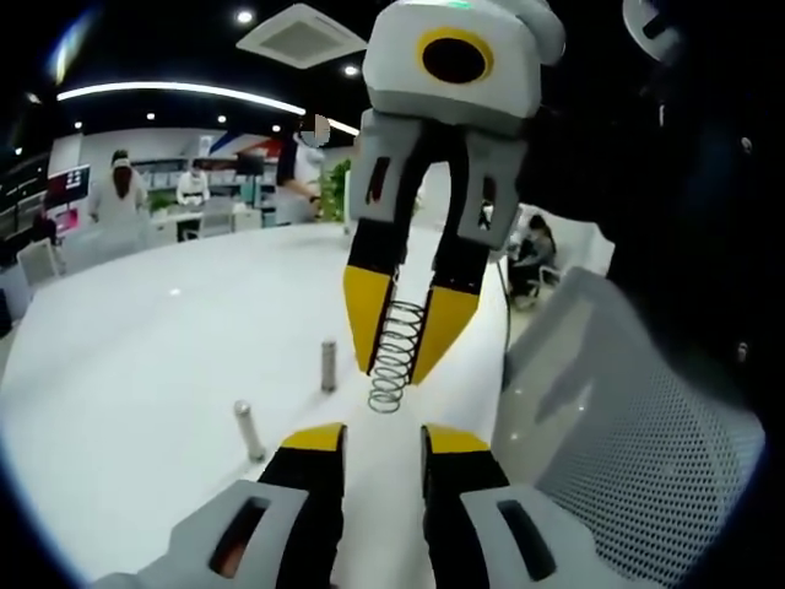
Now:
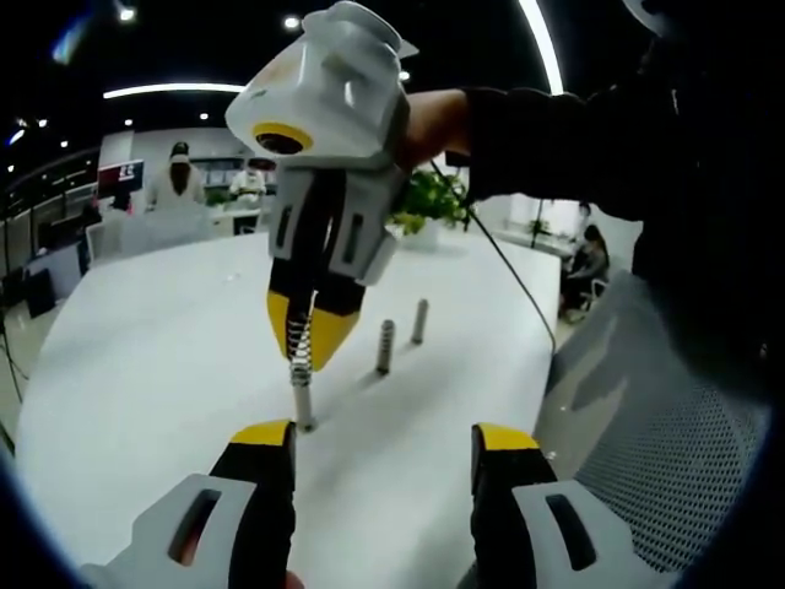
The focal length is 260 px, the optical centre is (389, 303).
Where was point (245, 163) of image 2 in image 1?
[190, 164]
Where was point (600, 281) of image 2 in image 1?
[548, 268]
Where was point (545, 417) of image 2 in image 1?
[501, 422]
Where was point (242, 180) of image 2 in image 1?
[186, 182]
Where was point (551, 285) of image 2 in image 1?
[498, 277]
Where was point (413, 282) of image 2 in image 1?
hidden
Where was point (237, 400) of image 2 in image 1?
[188, 433]
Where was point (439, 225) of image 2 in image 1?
hidden
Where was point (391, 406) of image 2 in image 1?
hidden
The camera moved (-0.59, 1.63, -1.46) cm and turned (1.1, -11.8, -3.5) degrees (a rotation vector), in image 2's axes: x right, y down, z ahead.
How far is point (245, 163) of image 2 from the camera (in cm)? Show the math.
In image 1: (190, 164)
Lens distortion: too large to triangulate
Depth by eye ≈ 352.3 cm
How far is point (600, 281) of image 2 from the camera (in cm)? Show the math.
In image 1: (548, 268)
Lens distortion: too large to triangulate
Depth by eye ≈ 245.2 cm
